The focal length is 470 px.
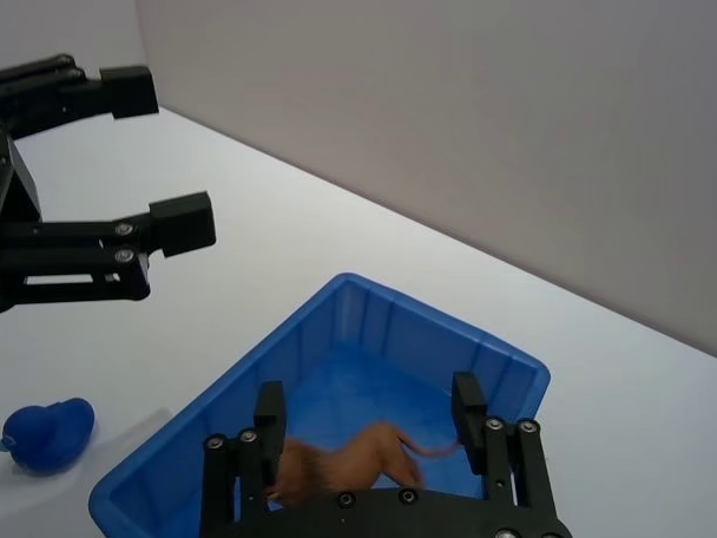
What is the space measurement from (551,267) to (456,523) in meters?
0.46

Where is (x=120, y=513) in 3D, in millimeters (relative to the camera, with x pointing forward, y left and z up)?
(224, 117, -121)

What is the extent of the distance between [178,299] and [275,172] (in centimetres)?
28.1

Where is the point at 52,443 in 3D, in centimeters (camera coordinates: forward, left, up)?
(29.4, 19.7, -11.2)

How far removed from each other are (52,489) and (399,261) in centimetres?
36.9

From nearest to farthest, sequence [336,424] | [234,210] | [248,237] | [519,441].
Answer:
[519,441] < [336,424] < [248,237] < [234,210]

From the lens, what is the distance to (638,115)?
0.41m

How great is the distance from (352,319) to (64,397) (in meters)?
0.23

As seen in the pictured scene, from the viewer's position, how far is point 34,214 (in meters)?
0.14

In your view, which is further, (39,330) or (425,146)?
(425,146)

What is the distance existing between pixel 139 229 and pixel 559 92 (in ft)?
1.38

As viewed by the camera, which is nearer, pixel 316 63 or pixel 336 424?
pixel 336 424

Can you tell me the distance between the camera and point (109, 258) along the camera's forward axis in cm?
12.8

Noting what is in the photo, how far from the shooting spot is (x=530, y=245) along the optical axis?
523 millimetres

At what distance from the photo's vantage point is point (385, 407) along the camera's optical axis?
36.4 cm

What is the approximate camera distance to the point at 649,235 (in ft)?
1.46

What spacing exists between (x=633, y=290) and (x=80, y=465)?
1.684 feet

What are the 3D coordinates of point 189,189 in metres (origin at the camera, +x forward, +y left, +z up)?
(0.608, 0.222, 0.105)

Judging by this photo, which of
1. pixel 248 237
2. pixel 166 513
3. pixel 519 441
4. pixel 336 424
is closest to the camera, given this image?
pixel 519 441

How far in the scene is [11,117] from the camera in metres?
0.17

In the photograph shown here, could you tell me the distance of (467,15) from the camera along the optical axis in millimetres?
453

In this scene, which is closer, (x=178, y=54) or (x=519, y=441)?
(x=519, y=441)

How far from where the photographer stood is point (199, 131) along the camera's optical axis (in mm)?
750
